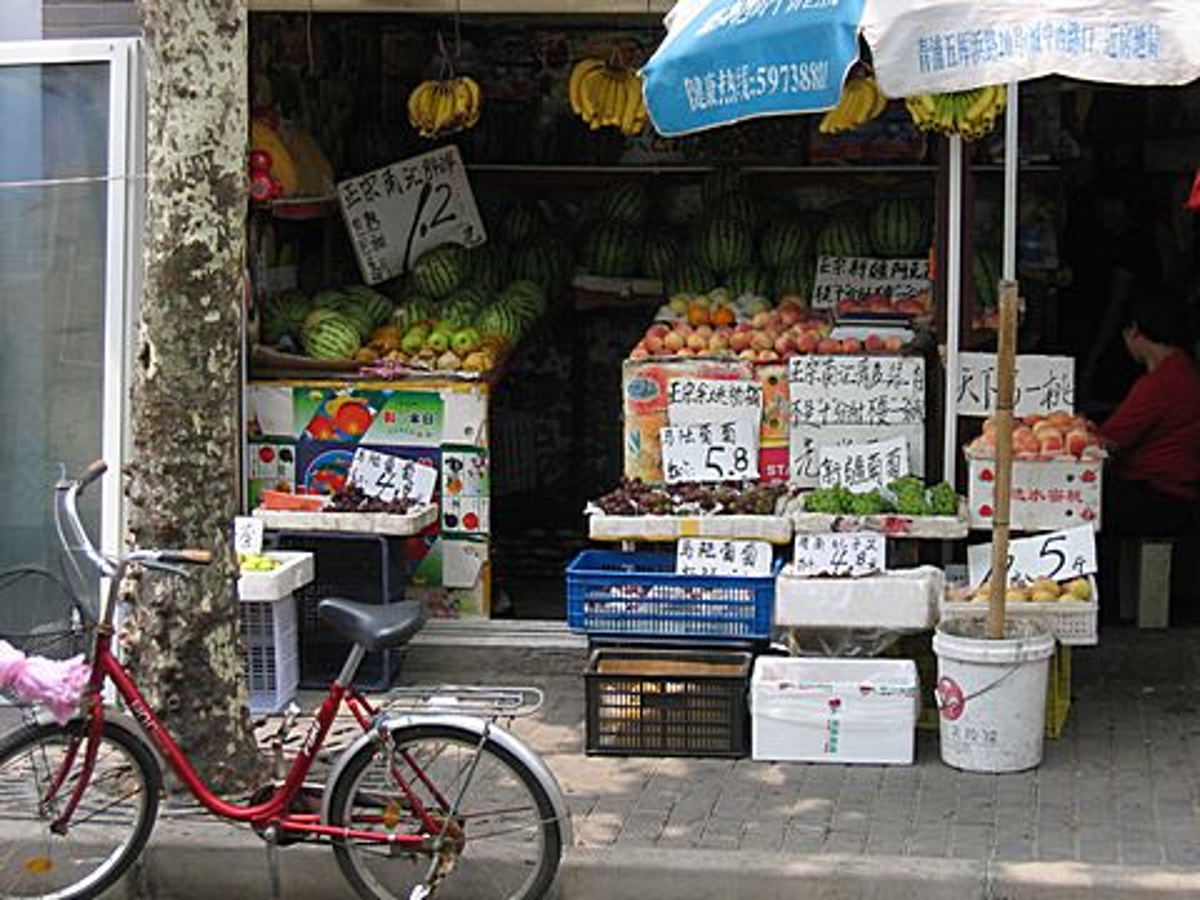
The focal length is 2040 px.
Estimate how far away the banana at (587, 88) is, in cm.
958.6
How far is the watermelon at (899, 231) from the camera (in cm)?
1015.6
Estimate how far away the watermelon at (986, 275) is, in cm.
980.5
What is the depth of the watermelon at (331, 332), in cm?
962.9
